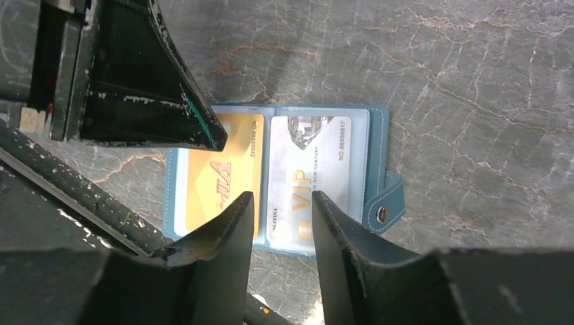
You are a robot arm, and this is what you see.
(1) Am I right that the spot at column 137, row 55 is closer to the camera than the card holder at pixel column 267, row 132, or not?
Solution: yes
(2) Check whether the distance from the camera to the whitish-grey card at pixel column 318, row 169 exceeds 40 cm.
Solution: no
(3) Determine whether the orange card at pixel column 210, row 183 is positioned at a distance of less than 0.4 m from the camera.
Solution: yes
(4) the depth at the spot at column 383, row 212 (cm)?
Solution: about 18.8 cm
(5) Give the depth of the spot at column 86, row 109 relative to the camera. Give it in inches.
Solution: about 5.0 in
